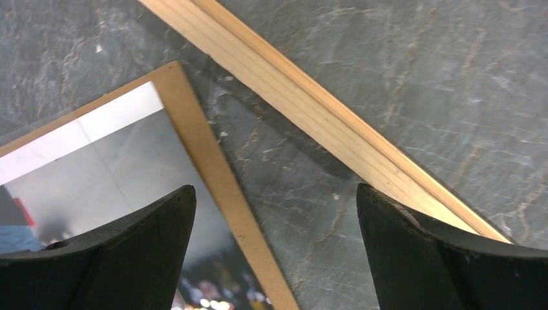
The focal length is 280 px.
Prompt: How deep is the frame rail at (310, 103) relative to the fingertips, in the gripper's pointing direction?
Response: 3.4cm

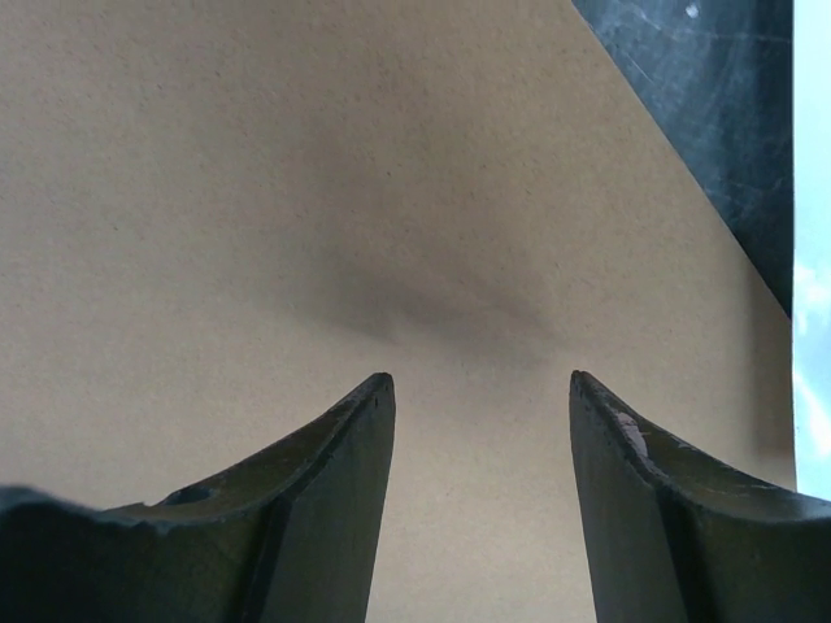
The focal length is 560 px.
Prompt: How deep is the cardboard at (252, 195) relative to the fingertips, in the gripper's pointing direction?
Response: 3.2cm

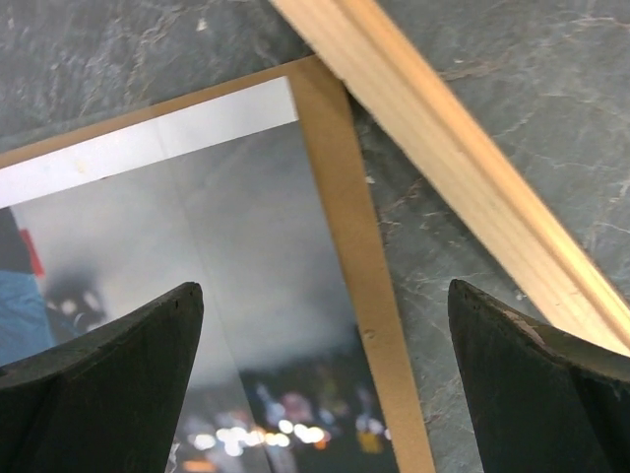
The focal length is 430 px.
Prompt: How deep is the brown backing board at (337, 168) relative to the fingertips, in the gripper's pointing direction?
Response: 4.4cm

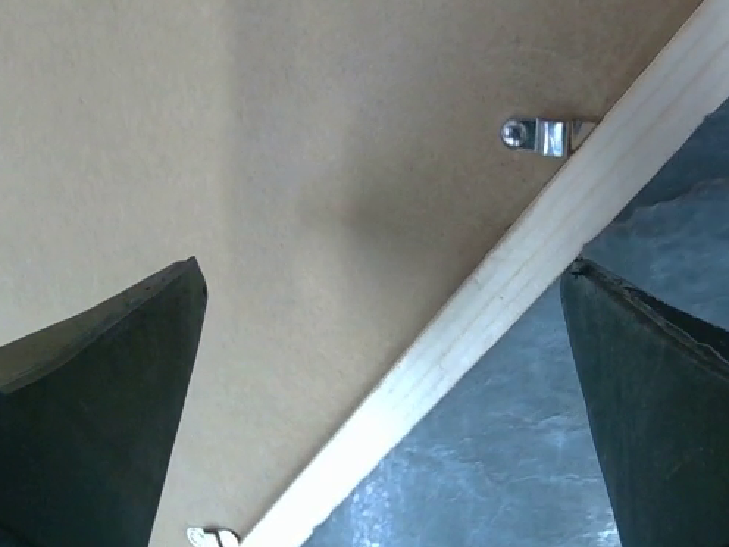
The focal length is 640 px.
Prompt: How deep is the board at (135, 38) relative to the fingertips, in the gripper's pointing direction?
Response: 7.8cm

